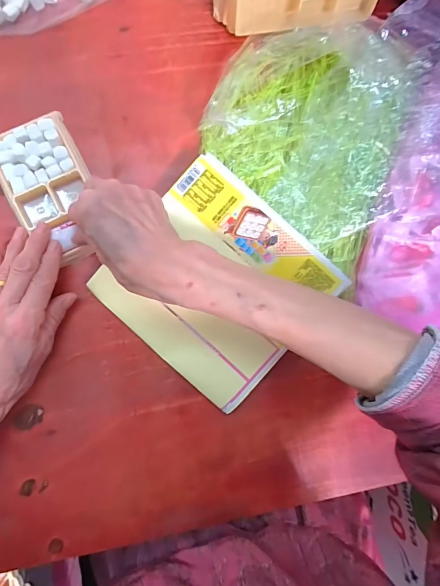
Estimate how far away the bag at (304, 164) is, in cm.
32.0
